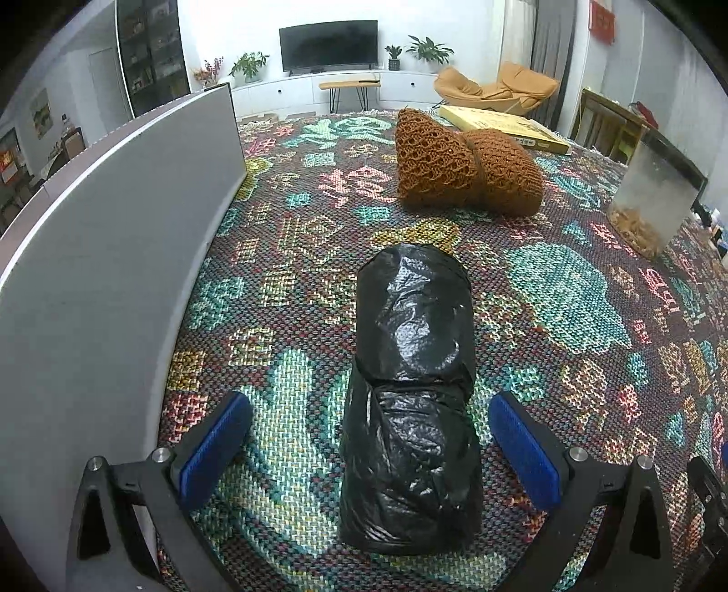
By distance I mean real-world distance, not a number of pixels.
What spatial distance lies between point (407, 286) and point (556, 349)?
97mm

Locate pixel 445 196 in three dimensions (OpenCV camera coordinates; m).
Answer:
(0.053, -0.081, 0.177)

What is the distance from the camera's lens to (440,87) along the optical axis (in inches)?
55.62

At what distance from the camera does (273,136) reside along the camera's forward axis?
309 mm

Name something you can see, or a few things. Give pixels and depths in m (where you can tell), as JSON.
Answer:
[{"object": "flat yellow box", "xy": [505, 128], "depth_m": 0.301}, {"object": "patterned woven tablecloth", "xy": [569, 319], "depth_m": 0.137}, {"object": "black plastic-bag roll", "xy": [412, 401], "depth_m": 0.077}, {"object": "upright grey panel", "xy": [105, 255]}]

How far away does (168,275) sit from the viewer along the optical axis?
0.12 m

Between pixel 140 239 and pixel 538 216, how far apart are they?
27.7 cm

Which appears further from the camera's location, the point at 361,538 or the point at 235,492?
the point at 235,492

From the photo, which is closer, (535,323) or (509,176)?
(535,323)

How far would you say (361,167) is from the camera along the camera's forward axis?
23.6 centimetres

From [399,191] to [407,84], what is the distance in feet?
8.66

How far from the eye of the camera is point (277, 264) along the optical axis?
160mm

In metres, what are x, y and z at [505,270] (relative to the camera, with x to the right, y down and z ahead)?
(0.085, -0.026, 0.158)

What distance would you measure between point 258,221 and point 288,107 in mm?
2644

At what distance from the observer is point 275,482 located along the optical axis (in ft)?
0.30

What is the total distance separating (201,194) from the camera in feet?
0.51

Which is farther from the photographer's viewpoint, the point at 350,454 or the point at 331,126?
the point at 331,126

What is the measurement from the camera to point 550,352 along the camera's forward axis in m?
0.13
